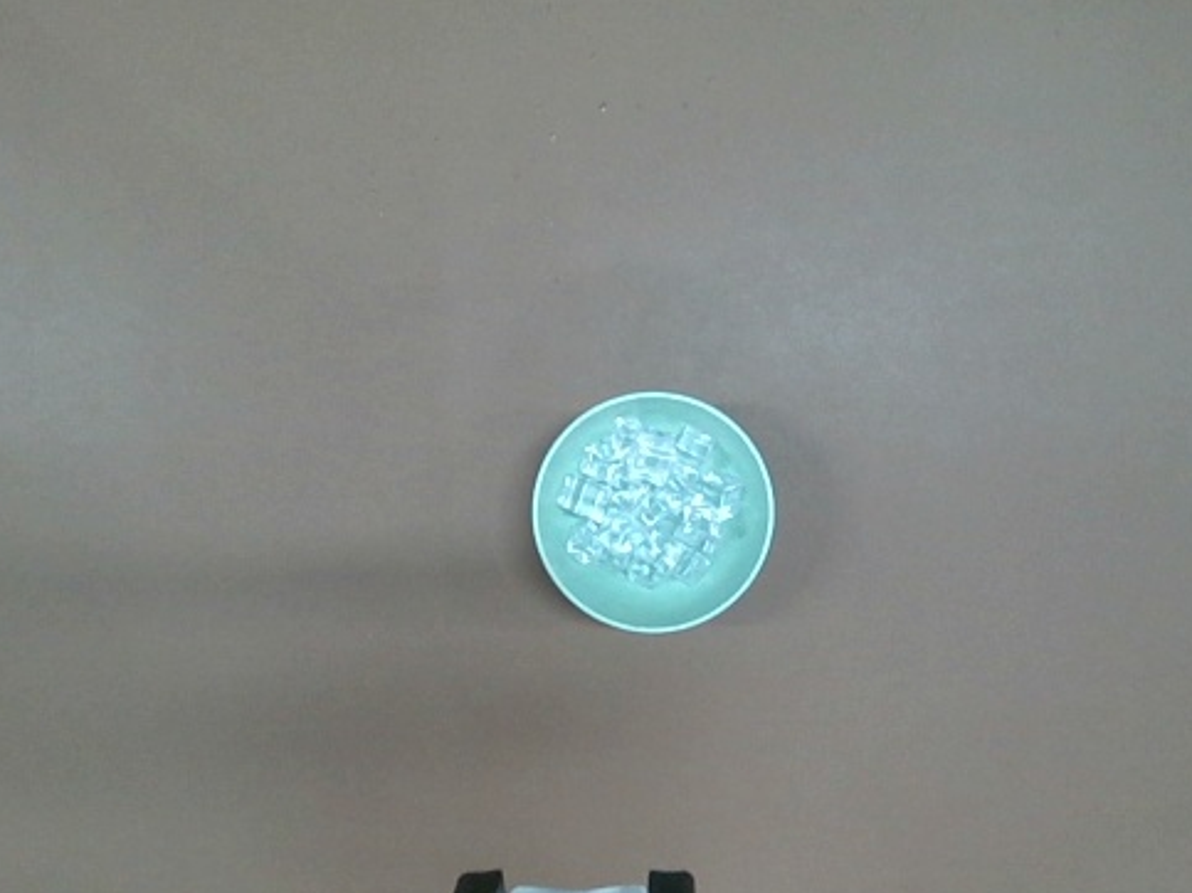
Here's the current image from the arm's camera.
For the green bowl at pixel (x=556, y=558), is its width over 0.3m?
No
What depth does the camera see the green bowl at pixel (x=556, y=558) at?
~0.549m
